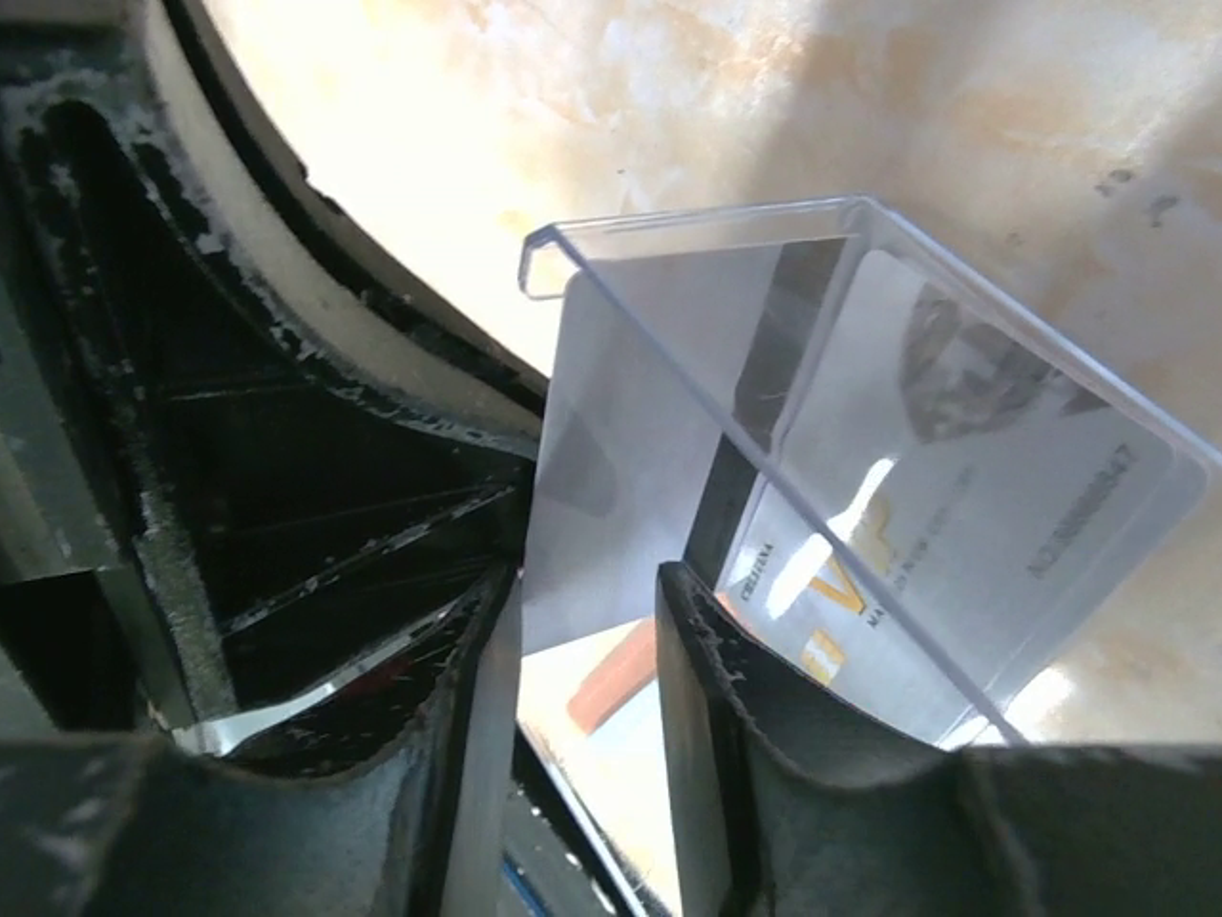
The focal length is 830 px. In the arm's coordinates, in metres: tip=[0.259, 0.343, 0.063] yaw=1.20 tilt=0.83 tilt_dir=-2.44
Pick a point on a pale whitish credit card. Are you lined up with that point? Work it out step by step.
Pale whitish credit card: pixel (1001, 495)
Where the gripper would land, going straight down: (750, 479)
Gap right in the image ≈ 0.052 m
Gap up in the image ≈ 0.019 m
Image right, in the arm's axes = (cos(yaw), sin(yaw)) = (cos(1.20), sin(1.20)) = (0.362, 0.932)
Image up, in the arm's axes = (-sin(yaw), cos(yaw)) = (-0.932, 0.362)
Move = gap right × image right + gap up × image up = 0.052 × (0.362, 0.932) + 0.019 × (-0.932, 0.362) = (0.001, 0.055) m
Target = tip + move = (0.259, 0.343) + (0.001, 0.055) = (0.260, 0.398) m
Length of the move = √(0.001² + 0.055²) = 0.055 m
Lined up (within 0.02 m)? 0.055 ≥ 0.02, so no
